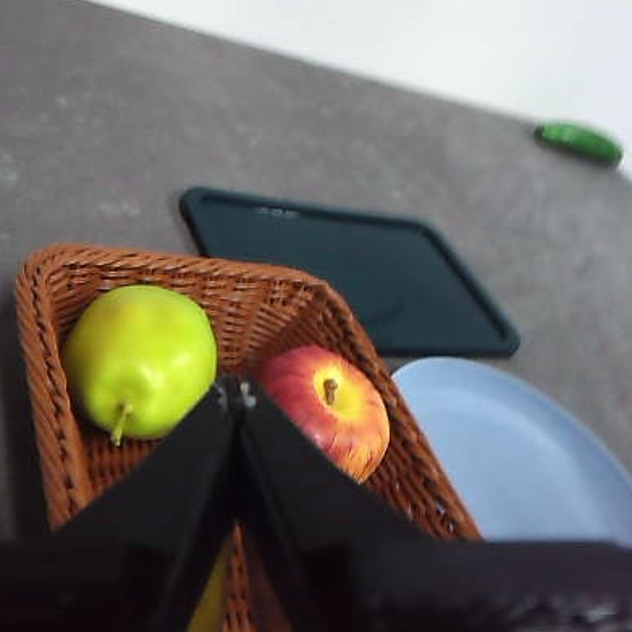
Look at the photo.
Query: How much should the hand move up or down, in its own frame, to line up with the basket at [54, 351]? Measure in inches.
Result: down 3.1 in
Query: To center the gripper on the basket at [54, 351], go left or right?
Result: left
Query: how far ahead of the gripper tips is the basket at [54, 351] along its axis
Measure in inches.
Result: 6.5 in
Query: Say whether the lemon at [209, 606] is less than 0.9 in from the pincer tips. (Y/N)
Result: N
